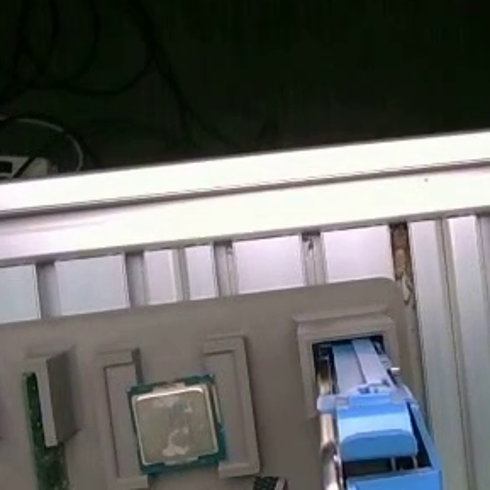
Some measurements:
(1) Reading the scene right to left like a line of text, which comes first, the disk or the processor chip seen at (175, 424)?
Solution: the disk
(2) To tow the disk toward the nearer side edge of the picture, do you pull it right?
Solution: yes
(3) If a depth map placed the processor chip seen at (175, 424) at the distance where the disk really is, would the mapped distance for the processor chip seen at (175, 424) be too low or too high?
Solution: too low
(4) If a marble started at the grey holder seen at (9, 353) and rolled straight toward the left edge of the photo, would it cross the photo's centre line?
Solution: no
